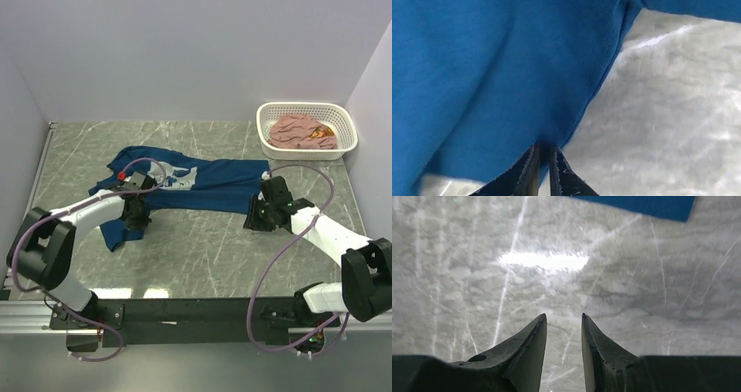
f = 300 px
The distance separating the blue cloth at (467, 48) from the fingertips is 2.4 in.
